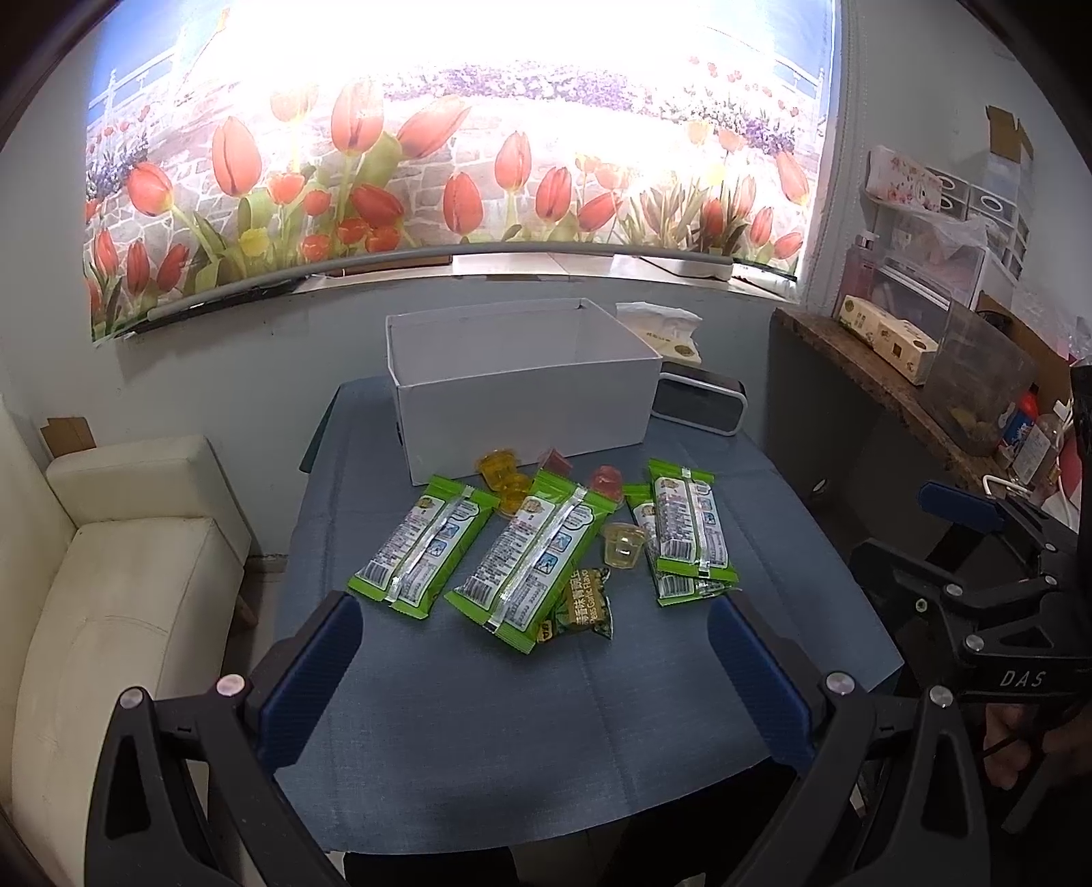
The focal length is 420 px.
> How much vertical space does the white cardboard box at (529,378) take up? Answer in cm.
approx. 11.7cm
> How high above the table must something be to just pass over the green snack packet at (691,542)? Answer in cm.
approx. 3.3cm
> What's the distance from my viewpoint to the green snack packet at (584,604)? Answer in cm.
approx. 31.4cm
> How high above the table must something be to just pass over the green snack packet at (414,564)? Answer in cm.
approx. 1.8cm
